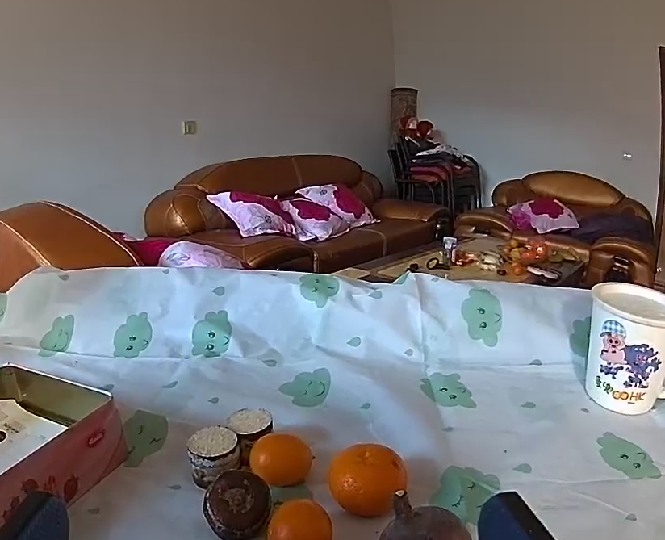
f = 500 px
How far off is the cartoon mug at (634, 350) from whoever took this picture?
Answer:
361 millimeters
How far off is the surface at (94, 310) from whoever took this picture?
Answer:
524 millimeters
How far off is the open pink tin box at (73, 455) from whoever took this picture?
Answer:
266 millimeters
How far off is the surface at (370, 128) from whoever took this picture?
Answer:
4494 millimeters
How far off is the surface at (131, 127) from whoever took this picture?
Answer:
2694 millimeters
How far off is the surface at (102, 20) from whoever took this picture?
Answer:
2419 millimeters
